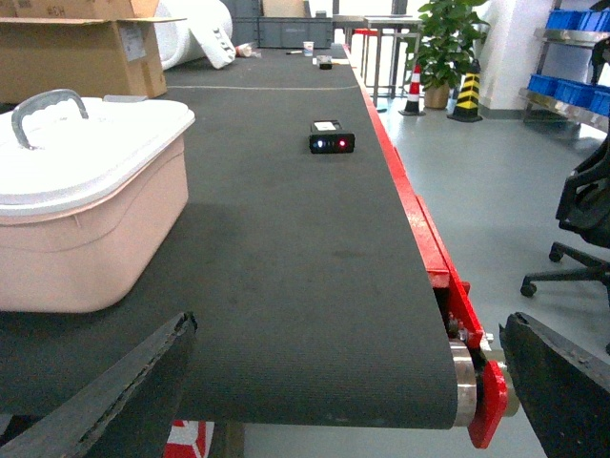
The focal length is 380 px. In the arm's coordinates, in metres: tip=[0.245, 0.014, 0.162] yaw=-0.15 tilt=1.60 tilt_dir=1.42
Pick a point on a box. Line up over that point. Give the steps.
Box: pixel (87, 248)
Spot straight below the gripper: below the image
Error right in the image ~ -0.215 m
Error up in the image ~ 0.219 m
Image right, in the arm's axes = (cos(yaw), sin(yaw)) = (cos(-0.15), sin(-0.15)) = (0.989, -0.149)
Image up, in the arm's axes = (-sin(yaw), cos(yaw)) = (0.149, 0.989)
Move = error right * image right + error up * image up = -0.215 * (0.989, -0.149) + 0.219 * (0.149, 0.989) = (-0.180, 0.249) m
Goal = tip + move = (0.245, 0.014) + (-0.180, 0.249) = (0.065, 0.263) m
Length of the move = sqrt((-0.180)**2 + 0.249**2) = 0.307 m
Lined up before moving (within 0.02 m)? 0.307 >= 0.02, so no
